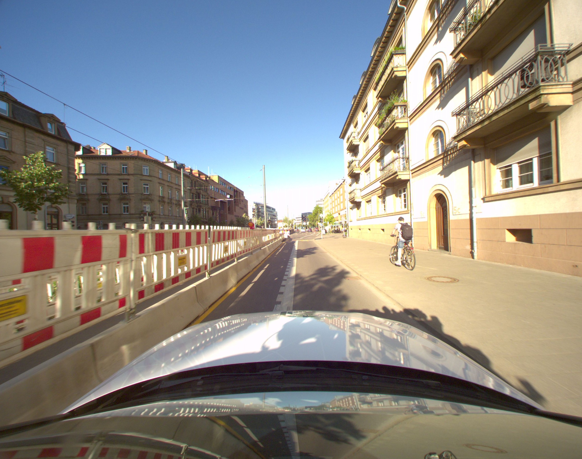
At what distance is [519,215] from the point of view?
22.2ft

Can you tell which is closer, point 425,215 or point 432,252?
point 432,252

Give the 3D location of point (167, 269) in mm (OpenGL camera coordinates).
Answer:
(-1906, -614, -3253)

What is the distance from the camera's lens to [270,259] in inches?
436

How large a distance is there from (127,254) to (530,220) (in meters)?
9.74

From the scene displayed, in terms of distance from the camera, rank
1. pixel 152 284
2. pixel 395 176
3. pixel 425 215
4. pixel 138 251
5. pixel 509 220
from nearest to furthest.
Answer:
pixel 138 251, pixel 152 284, pixel 509 220, pixel 425 215, pixel 395 176

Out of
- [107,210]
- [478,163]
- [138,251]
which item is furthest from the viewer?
[107,210]

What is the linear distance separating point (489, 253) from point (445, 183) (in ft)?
12.1

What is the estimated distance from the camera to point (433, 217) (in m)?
11.5

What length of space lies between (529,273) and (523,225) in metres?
1.78

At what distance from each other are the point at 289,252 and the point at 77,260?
1211 centimetres

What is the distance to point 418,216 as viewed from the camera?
12564 millimetres

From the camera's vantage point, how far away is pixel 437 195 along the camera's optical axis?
36.6ft

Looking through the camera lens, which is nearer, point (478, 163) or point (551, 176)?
point (551, 176)

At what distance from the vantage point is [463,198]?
358 inches

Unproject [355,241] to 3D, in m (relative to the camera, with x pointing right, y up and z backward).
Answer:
(5.79, -1.24, -20.96)

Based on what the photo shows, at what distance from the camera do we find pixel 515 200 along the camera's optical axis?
6912mm

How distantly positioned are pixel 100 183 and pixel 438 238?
2085 inches

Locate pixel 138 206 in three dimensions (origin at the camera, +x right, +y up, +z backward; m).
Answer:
(-29.59, 4.14, -41.06)

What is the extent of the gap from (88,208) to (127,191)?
24.0 feet

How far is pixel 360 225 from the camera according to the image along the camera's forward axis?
2539 centimetres

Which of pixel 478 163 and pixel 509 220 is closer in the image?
pixel 509 220

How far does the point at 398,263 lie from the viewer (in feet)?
24.8
